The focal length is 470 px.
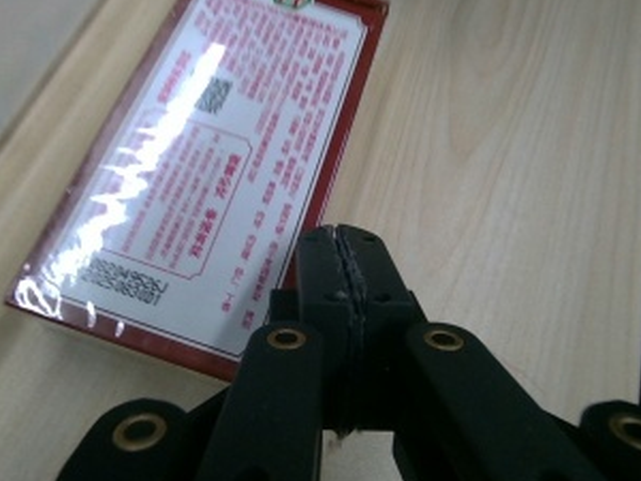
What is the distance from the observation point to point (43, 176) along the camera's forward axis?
12.8 cm

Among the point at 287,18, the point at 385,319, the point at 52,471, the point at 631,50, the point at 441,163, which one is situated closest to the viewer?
the point at 385,319

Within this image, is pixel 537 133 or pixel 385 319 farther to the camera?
pixel 537 133

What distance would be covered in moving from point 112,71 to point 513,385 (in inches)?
5.64

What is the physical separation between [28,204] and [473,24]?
16.7 centimetres

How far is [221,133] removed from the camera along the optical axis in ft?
0.381

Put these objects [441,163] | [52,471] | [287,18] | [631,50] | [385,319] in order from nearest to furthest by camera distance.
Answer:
[385,319] → [52,471] → [287,18] → [441,163] → [631,50]

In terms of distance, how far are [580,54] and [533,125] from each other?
4.4 centimetres

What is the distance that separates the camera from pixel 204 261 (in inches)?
4.09

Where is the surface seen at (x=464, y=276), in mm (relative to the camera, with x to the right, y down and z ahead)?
(43, 11, 142)

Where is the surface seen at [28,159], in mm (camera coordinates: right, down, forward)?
(-85, -24, 129)

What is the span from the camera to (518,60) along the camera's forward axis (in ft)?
0.581

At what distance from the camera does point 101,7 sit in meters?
0.151

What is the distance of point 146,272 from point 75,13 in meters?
0.092

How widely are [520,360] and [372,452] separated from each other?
2.00 inches

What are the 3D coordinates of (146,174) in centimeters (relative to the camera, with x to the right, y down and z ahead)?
(-4.2, -1.6, 10.9)

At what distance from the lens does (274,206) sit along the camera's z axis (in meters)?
0.112

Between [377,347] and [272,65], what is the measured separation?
0.085 m

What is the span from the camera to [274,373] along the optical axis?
6.3 cm

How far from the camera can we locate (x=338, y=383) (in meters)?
0.077

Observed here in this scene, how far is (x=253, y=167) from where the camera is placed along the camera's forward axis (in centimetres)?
11.4

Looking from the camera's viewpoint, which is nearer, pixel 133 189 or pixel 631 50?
pixel 133 189
